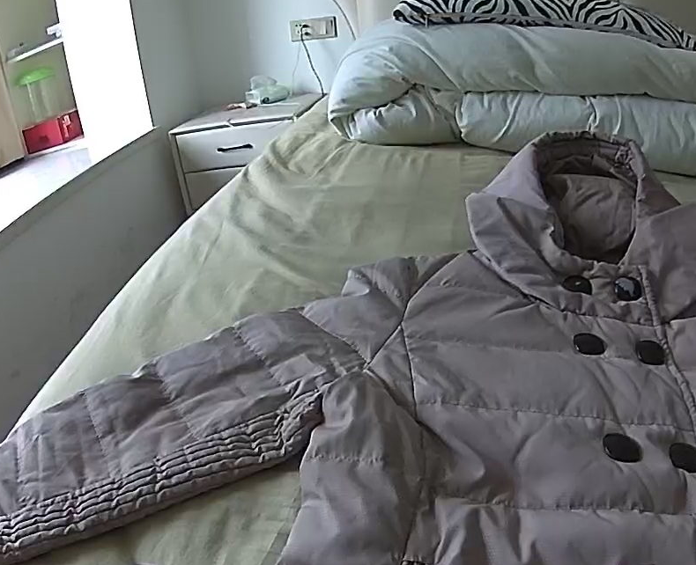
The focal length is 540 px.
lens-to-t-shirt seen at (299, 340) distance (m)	not in frame
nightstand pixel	(232, 144)
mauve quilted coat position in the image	(531, 505)
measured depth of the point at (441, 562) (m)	0.237
